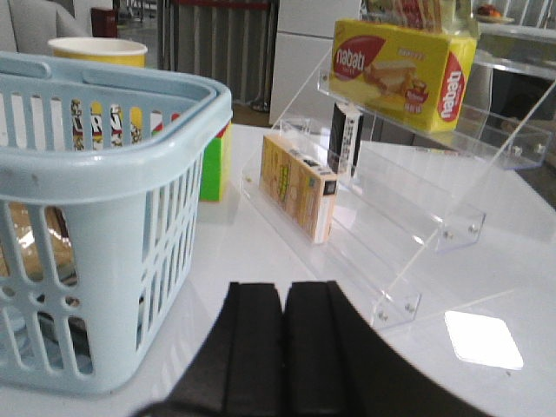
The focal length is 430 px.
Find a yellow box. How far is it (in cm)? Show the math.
Pixel: (408, 74)
Opposite edges: (392, 117), (406, 29)
Span in the image = √((406 - 392)² + (117 - 29)²) = 89 px
Real span ≈ 9.2 cm
Depth = focal length × real span / span in the image = 430 × 9.2 / 89 = 44.4 cm
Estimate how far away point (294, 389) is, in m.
0.076
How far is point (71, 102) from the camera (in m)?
0.396
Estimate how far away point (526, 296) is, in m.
0.455
